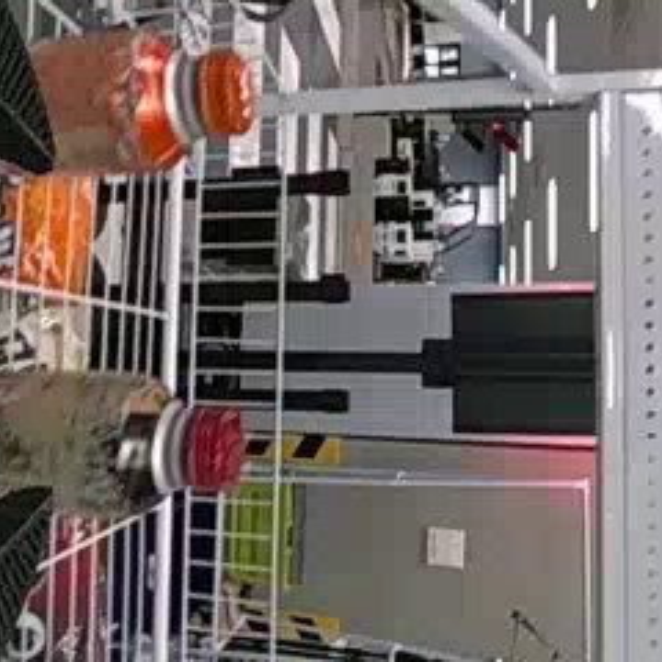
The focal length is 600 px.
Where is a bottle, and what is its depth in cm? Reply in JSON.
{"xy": [89, 434], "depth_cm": 25.2}
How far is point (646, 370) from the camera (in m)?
0.430
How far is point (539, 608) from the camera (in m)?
1.877
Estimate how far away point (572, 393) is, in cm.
130.0
